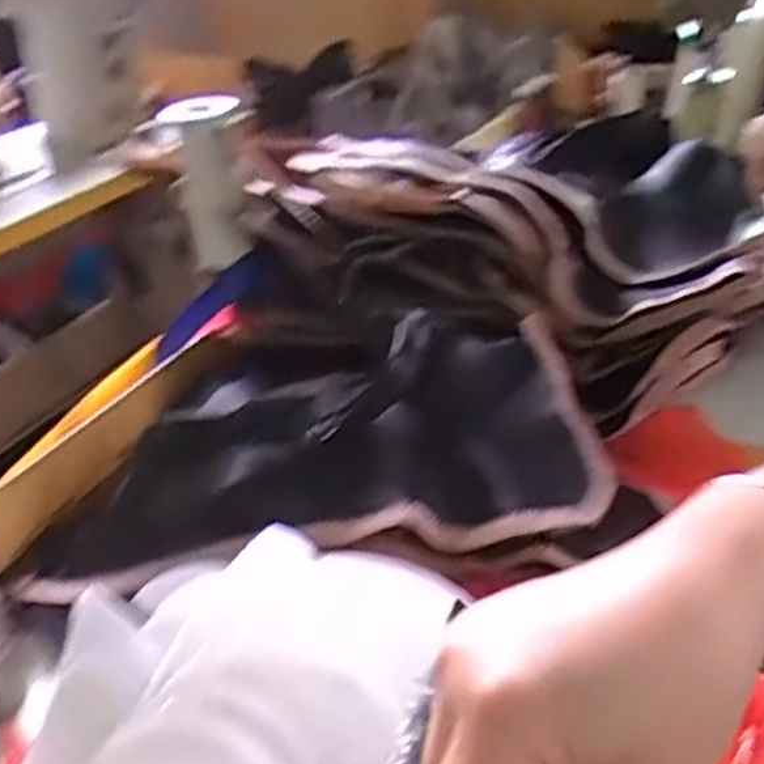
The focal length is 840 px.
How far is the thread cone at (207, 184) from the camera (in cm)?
78.4
